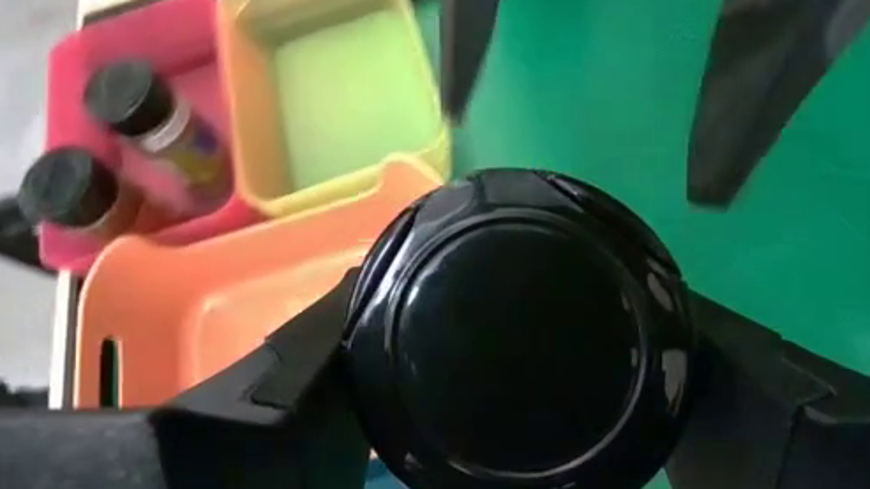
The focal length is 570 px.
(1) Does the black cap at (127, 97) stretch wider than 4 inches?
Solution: nope
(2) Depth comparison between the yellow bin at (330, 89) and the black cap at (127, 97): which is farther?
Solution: yellow bin
